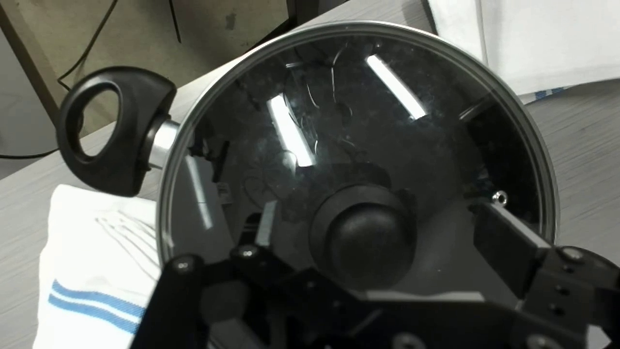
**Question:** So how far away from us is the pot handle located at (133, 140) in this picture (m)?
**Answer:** 0.222

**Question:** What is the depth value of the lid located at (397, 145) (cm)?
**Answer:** 21.1

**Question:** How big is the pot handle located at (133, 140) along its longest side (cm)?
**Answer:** 7.8

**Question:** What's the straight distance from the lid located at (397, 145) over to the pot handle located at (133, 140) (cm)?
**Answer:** 16.3

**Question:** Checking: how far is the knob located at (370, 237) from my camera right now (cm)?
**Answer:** 17.0

